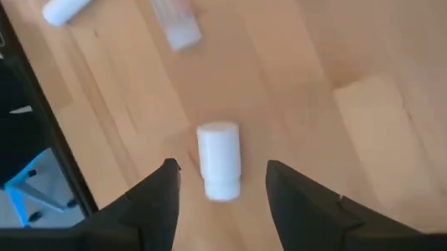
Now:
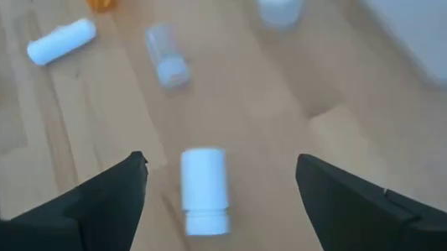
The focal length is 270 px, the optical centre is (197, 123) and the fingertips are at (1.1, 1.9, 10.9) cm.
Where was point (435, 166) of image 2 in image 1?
out of view
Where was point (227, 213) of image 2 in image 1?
[240, 180]
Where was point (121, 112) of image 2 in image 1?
[142, 75]
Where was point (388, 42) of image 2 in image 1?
out of view
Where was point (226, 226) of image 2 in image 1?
[238, 191]
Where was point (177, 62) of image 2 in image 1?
[186, 31]
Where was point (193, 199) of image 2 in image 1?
[210, 172]
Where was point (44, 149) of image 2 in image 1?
[88, 106]
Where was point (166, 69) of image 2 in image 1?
[175, 38]
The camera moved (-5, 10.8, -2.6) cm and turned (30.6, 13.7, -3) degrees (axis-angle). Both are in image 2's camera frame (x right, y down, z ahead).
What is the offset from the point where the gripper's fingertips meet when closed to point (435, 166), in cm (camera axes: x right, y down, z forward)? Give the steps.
Same point in image 1: out of view, so can't triangulate
Depth ≈ 23.4 cm
Right of the camera ≈ 21.0 cm
Down from the camera ≈ 3.8 cm
Offset = (right, down, depth) − fingertips = (21.0, 3.8, 23.4) − (1.1, 1.9, 10.9) = (19.9, 1.9, 12.5) cm
Is that point where the fingertips would close? no
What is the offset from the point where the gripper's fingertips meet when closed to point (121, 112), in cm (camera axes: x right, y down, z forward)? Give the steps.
Same point in image 1: (142, 75)
Lens distortion: small
Corrected for the turn = (142, 75) rotated by (-30.6, -13.7, 3) degrees = (62, 222)
Shift in y = 222 − 112 = 110 px
Pixels from centre = 222 − 123 = 99 px
Depth = (focal length × move down − pixels from centre × move ahead) / shift = (270 × 10.8 − 99 × (-2.6)) / 110 = (2916 − (-257.4)) / 110 = 3173.4 / 110 = 28.8 cm
Right of the camera = (x − centre x) × depth / focal length = (121 − 197) × 28.8 / 270 = -8.1 cm
Down from the camera = (y − centre y) × depth / focal length = (112 − 123) × 28.8 / 270 = -1.2 cm
Offset = (right, down, depth) − fingertips = (-8.1, -1.2, 28.8) − (1.1, 1.9, 10.9) = (-9.2, -3.1, 17.9) cm
Is that point where the fingertips would close? no
